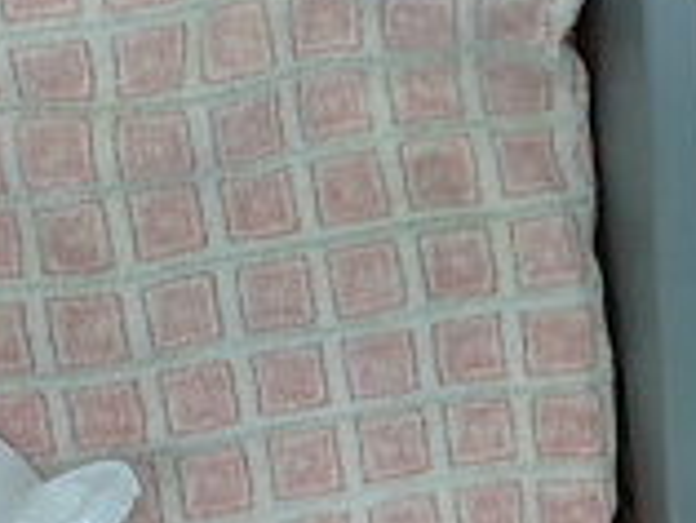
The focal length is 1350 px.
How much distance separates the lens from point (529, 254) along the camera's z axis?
32.3 cm

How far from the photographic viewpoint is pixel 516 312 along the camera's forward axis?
327 millimetres

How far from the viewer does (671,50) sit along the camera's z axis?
292 mm

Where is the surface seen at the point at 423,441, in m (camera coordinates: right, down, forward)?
(0.019, 0.045, 0.340)

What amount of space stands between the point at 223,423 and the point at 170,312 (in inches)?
1.28

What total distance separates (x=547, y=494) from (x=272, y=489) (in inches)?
2.67

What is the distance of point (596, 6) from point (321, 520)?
0.143 metres

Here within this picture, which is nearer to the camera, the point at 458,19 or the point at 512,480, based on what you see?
the point at 458,19

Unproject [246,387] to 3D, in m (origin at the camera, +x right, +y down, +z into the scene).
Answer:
(-0.025, 0.031, 0.332)

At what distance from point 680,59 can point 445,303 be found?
8.1 centimetres

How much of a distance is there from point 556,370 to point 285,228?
0.244 ft

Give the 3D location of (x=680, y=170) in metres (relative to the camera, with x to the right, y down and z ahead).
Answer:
(0.074, -0.020, 0.300)

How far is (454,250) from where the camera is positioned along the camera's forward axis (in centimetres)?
32.4

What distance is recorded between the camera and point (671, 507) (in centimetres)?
32.2

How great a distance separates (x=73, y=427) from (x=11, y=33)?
9.5 centimetres

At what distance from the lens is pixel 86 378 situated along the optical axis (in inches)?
12.76

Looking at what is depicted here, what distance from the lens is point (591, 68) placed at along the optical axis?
0.324 metres

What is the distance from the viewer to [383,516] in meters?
0.343

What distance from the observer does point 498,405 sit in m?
0.336
